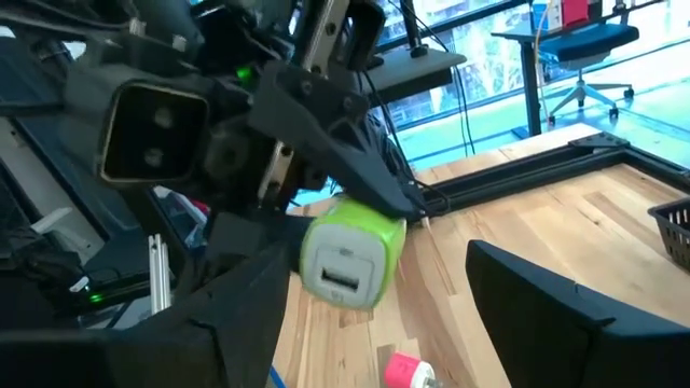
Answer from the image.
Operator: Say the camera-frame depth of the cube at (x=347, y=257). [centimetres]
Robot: roughly 10.9 cm
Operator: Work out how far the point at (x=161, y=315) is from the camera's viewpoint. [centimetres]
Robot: roughly 6.2 cm
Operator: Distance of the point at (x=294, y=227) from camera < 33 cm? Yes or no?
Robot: yes
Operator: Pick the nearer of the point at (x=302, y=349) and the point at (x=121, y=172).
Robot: the point at (x=121, y=172)
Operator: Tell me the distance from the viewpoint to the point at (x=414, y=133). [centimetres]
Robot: roughly 350.5 cm
